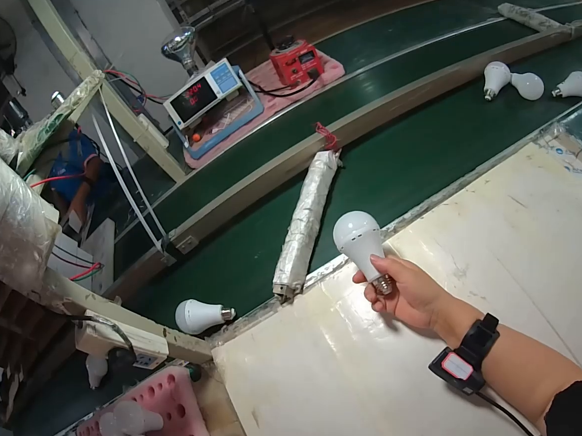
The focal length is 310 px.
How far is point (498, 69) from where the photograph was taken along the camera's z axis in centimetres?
53.5

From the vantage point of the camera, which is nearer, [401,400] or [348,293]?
[401,400]

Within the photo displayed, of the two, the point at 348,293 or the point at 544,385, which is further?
the point at 348,293

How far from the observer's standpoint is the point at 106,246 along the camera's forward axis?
871 mm

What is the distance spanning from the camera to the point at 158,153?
0.808 m

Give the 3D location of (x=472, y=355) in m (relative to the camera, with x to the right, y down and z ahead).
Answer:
(0.209, 0.167, 0.291)

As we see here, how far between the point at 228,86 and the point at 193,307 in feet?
1.910

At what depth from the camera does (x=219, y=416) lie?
0.445 m

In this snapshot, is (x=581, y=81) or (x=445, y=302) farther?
(x=581, y=81)

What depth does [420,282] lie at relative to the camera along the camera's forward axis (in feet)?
1.140

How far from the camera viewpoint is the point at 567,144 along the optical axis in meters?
0.412

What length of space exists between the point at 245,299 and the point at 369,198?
300 millimetres

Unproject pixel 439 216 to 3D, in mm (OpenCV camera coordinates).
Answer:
(243, -3, 463)

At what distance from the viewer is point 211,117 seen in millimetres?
948

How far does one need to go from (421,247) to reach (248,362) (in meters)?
0.345

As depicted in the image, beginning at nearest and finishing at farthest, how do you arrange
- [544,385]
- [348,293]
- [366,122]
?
[544,385] < [348,293] < [366,122]

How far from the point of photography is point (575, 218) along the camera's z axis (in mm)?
340

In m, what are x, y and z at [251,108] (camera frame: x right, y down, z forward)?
(-0.129, -0.324, 0.871)

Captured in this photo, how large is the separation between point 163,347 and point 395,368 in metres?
0.327

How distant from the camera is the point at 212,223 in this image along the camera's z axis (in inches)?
25.49

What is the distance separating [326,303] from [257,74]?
2.796 ft

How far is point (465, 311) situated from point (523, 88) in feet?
1.808

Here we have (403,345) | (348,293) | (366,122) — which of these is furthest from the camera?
(366,122)
